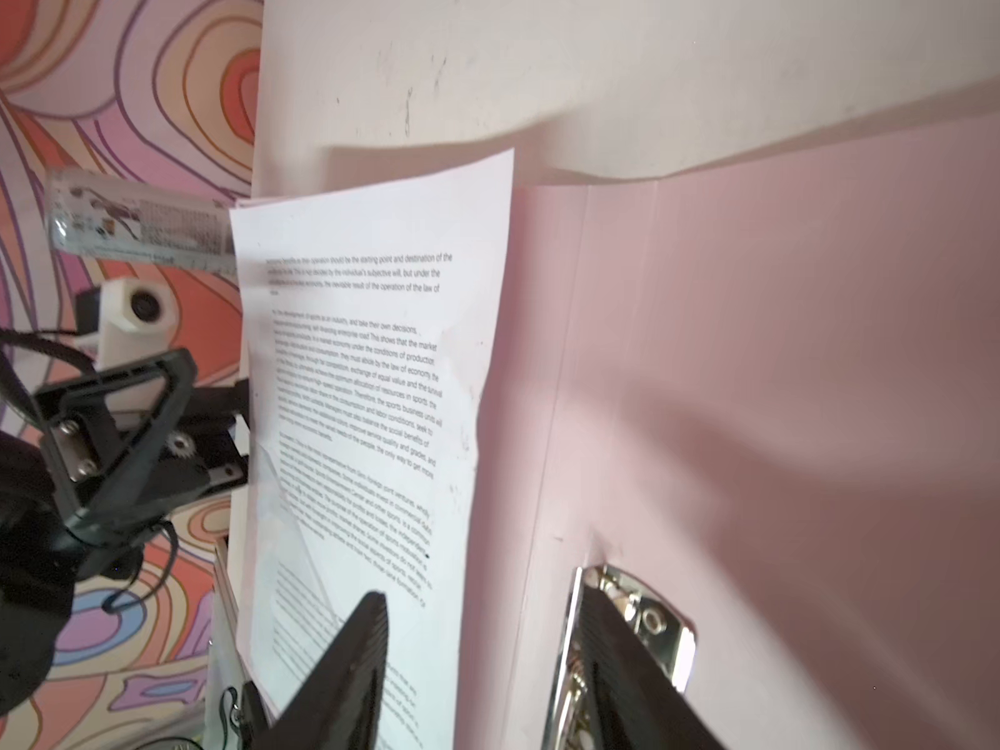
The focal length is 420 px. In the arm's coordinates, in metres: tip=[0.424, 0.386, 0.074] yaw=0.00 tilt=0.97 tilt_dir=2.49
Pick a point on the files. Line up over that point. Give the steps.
Files: pixel (367, 389)
Where the gripper would land: (603, 557)
Gap right in the picture ≈ -0.113 m
Gap up in the picture ≈ 0.050 m
Picture right, in the arm's axes = (cos(yaw), sin(yaw)) = (cos(0.00), sin(0.00)) = (1.000, 0.000)
Picture up, in the arm's axes = (-sin(yaw), cos(yaw)) = (0.000, 1.000)
Move = gap right · picture right + gap up · picture up = -0.113 · (1.000, 0.000) + 0.050 · (0.000, 1.000) = (-0.113, 0.050) m
Target = tip + move = (0.424, 0.386) + (-0.113, 0.050) = (0.311, 0.436) m
Length of the move = √((-0.113)² + 0.050²) = 0.124 m
Lined up before the move (within 0.02 m)? 0.124 ≥ 0.02, so no
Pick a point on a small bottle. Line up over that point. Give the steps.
Small bottle: pixel (139, 224)
Where the gripper would land: (603, 557)
Gap right in the picture ≈ -0.316 m
Gap up in the picture ≈ 0.168 m
Picture right, in the arm's axes = (cos(yaw), sin(yaw)) = (cos(0.00), sin(0.00)) = (1.000, 0.000)
Picture up, in the arm's axes = (-sin(yaw), cos(yaw)) = (0.000, 1.000)
Move = gap right · picture right + gap up · picture up = -0.316 · (1.000, 0.000) + 0.168 · (0.000, 1.000) = (-0.316, 0.168) m
Target = tip + move = (0.424, 0.386) + (-0.316, 0.168) = (0.108, 0.554) m
Length of the move = √((-0.316)² + 0.168²) = 0.358 m
Lined up before the move (within 0.02 m)? 0.358 ≥ 0.02, so no
